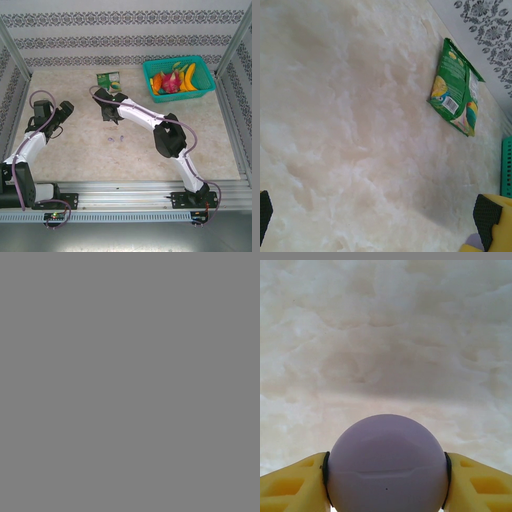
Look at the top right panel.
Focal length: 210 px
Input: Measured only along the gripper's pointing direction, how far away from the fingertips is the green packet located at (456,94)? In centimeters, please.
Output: Approximately 28.0 cm
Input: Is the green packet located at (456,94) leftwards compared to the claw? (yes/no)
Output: No
